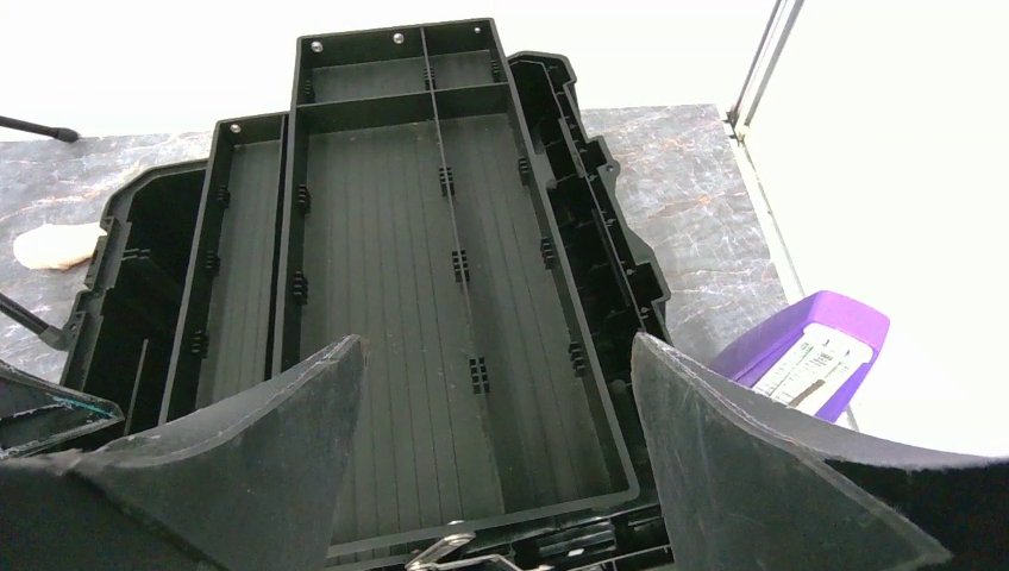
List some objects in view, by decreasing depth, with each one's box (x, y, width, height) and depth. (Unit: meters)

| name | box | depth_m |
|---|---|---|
| beige object | [13, 222, 93, 48] | 0.554 |
| black plastic tray | [61, 161, 146, 286] | 0.401 |
| black plastic toolbox | [64, 20, 604, 550] | 0.337 |
| black plastic tray | [274, 20, 364, 538] | 0.329 |
| black plastic tray | [159, 113, 128, 310] | 0.300 |
| purple plastic bottle | [709, 291, 181, 131] | 0.298 |

